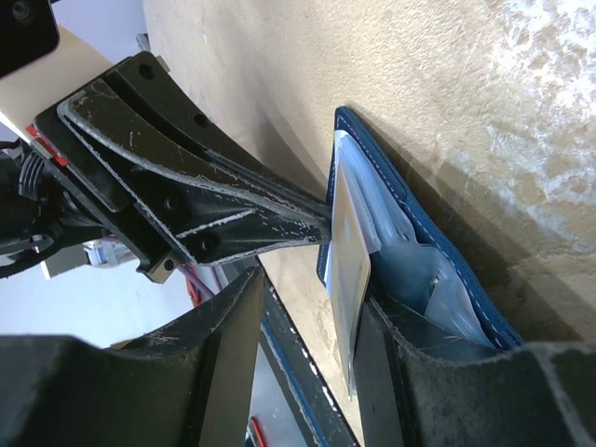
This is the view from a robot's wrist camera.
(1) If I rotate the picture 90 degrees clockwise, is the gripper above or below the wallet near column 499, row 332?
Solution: above
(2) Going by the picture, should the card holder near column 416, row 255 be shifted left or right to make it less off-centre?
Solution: left
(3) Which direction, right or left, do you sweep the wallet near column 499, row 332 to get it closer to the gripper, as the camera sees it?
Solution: left
